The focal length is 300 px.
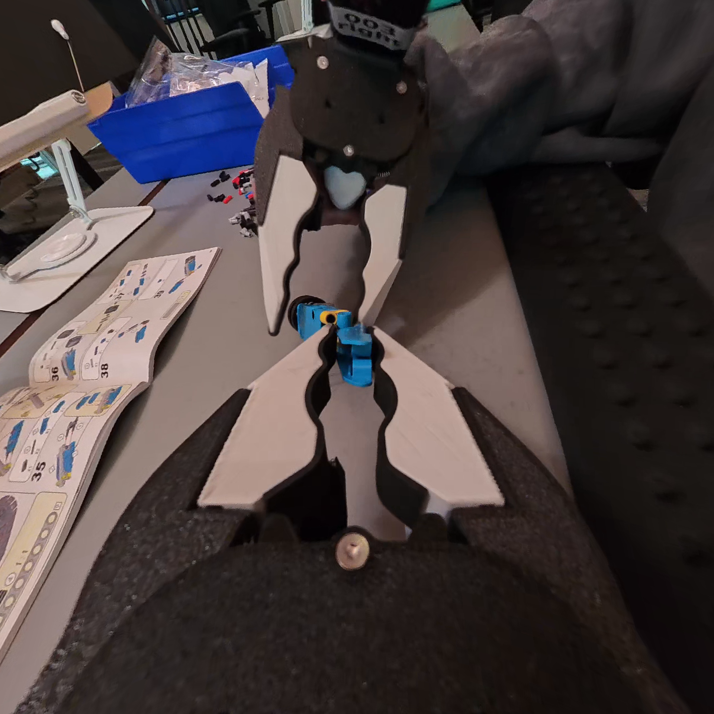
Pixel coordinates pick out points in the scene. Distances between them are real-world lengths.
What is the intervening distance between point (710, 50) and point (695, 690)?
368mm

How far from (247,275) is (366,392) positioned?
19.6cm

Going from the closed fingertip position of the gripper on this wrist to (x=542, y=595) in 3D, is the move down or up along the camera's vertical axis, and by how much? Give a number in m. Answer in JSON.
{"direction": "down", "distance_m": 0.051}

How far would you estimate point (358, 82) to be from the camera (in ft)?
0.53

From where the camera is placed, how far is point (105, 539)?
179mm

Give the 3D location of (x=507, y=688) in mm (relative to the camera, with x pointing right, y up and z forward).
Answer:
(19, -42, 38)

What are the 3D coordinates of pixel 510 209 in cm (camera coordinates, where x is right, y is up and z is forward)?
(13.6, 13.0, 26.5)

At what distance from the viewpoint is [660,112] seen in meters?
0.24

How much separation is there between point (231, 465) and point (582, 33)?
0.38m

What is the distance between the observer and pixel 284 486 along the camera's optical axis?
0.216 feet

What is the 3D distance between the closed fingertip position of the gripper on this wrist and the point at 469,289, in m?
0.13

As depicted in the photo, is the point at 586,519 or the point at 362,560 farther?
the point at 586,519

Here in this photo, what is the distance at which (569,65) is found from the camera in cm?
23.6

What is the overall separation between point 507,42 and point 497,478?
1.037 ft

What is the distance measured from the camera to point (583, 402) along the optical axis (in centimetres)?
15.5

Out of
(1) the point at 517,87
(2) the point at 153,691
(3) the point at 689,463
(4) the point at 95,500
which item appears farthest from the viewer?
(1) the point at 517,87

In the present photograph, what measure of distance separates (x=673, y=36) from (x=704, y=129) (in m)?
0.08

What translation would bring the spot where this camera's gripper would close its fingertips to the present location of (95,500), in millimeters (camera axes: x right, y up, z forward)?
(-171, -108, 42)

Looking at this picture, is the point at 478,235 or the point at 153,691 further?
the point at 478,235

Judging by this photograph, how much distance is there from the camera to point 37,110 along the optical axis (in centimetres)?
30.8

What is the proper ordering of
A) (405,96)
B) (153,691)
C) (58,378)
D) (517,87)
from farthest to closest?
1. (58,378)
2. (517,87)
3. (405,96)
4. (153,691)

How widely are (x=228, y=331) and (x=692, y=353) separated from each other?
12.18 inches

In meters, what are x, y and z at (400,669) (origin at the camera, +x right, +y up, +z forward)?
(0.006, -0.041, 0.040)

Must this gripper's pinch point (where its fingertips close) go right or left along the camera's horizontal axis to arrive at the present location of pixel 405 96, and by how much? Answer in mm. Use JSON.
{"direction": "right", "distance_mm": 27}

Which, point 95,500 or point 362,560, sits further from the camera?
point 95,500

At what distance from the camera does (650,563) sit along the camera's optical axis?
114 mm

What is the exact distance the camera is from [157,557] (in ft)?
0.18
